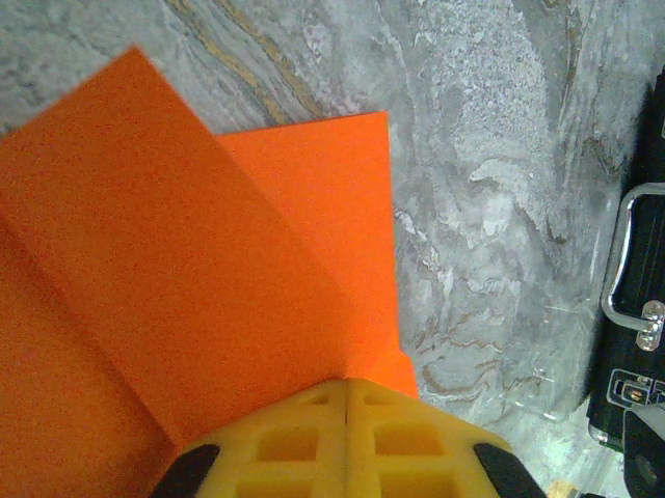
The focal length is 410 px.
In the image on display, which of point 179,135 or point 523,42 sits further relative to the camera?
point 523,42

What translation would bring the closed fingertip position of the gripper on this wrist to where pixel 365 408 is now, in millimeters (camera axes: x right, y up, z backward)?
(4, 6, 18)

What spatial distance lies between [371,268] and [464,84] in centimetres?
6.1

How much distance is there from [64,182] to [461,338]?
126 millimetres

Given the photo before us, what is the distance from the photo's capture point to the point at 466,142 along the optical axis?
12.0 cm

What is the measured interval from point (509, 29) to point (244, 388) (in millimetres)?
130

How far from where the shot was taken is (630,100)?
26.5 cm

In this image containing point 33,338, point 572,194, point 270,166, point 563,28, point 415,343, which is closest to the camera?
point 33,338

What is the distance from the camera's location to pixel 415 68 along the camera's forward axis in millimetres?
96

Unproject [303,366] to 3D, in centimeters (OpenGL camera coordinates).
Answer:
(-0.7, -2.4, -8.2)

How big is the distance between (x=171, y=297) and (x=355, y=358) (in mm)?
47

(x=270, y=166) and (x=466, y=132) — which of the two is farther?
(x=466, y=132)

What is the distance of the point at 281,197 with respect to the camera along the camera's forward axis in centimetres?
7.4

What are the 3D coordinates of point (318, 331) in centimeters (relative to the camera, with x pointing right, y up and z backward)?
(-0.4, -1.7, -8.3)

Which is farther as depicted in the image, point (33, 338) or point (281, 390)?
point (281, 390)

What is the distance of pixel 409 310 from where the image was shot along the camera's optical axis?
11.4 cm

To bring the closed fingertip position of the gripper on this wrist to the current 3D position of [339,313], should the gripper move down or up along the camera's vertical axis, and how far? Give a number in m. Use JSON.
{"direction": "up", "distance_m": 0.021}

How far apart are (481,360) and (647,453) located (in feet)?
0.20

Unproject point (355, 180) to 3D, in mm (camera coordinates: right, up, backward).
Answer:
(4, 15, -87)

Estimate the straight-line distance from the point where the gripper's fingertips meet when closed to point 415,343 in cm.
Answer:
3.4

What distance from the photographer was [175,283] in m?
0.06

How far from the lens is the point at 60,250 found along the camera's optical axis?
0.164 ft

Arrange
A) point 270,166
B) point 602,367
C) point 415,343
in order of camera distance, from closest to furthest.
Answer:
point 270,166 → point 415,343 → point 602,367

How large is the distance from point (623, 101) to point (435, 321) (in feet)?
0.75

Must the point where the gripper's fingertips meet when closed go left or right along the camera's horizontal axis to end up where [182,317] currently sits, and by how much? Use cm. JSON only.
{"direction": "left", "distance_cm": 2.5}

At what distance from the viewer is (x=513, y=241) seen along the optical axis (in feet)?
0.53

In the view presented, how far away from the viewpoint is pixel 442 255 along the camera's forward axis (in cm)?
12.1
